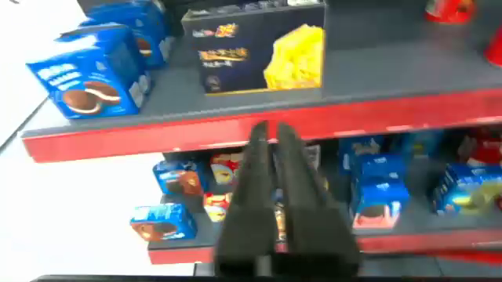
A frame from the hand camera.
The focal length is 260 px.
What is the position of the red shelf lip expressed in the camera frame? Axes: x forward, y right, z up. Answer in m.
Answer:
[0.250, 0.208, 0.036]
